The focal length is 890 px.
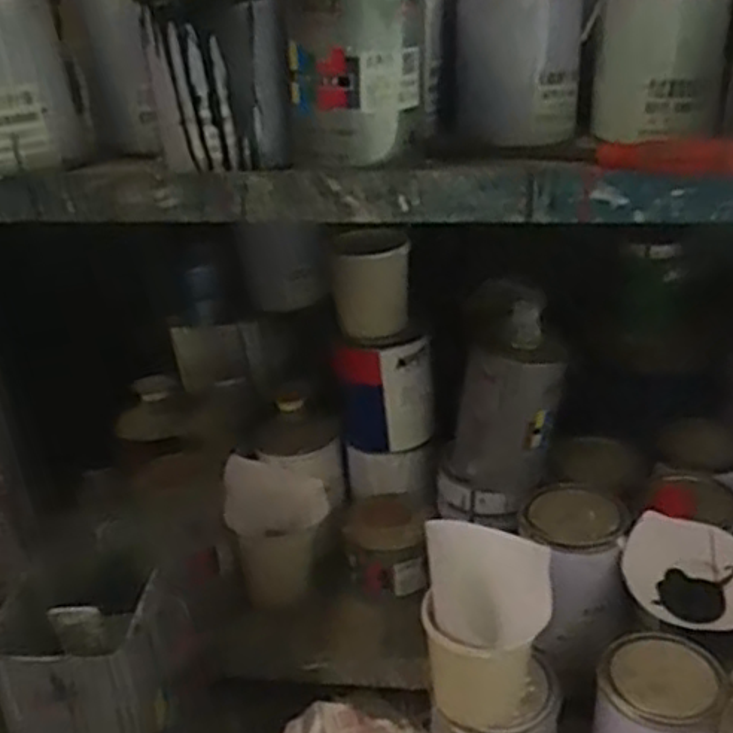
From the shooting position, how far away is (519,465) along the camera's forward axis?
880 mm

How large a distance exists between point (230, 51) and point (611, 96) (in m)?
0.331

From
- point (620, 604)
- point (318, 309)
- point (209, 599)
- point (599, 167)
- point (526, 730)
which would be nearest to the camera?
point (599, 167)

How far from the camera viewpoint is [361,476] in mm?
979

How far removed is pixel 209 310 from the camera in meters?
1.027

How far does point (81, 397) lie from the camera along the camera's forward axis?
4.056 ft

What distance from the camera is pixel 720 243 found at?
0.987m

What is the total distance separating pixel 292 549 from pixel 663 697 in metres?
0.387

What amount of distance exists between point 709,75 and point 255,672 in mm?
692

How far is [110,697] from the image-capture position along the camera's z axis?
25.77 inches

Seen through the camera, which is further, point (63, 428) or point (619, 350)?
point (63, 428)

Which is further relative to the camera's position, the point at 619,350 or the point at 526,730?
the point at 619,350

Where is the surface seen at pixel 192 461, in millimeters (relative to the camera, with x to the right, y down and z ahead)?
(-173, 94, 906)

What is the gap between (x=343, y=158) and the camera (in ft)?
2.098

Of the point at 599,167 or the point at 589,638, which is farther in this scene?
the point at 589,638

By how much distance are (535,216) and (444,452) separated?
377 millimetres

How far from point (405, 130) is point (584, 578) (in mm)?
443

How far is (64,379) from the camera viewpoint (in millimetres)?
1206

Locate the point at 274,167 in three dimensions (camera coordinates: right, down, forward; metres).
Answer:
(-0.068, -0.147, 0.665)

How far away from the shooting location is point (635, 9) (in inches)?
27.94

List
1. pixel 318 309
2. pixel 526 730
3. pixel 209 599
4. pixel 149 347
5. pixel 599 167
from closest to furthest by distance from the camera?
pixel 599 167 → pixel 526 730 → pixel 209 599 → pixel 318 309 → pixel 149 347

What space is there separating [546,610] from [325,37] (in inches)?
17.44

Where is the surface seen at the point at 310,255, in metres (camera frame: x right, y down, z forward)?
(-0.060, -0.119, 0.964)
